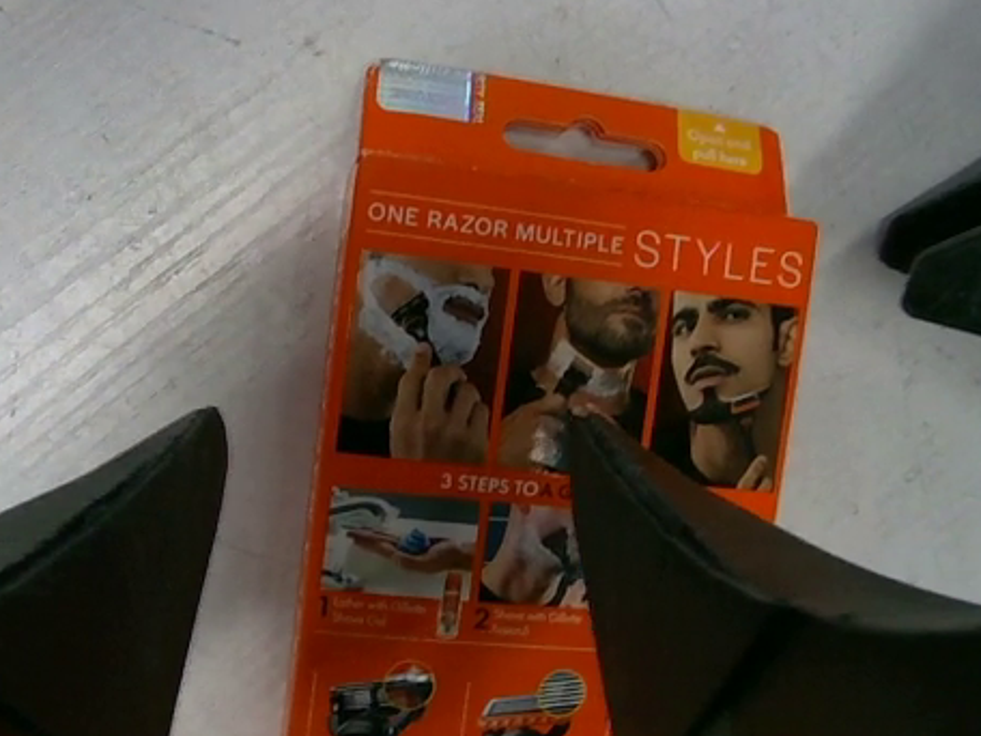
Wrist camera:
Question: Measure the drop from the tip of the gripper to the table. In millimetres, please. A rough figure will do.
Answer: 42 mm

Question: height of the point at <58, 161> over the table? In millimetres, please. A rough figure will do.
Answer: 0 mm

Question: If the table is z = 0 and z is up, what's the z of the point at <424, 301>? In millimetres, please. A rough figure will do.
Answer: 25 mm

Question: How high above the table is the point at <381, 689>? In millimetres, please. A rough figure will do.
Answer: 25 mm

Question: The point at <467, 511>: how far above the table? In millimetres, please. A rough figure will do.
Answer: 26 mm

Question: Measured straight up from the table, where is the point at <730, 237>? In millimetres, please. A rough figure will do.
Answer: 24 mm

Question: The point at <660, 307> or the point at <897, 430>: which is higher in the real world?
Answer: the point at <660, 307>

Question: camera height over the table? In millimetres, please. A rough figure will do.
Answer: 188 mm

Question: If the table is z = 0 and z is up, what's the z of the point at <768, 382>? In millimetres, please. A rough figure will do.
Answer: 25 mm

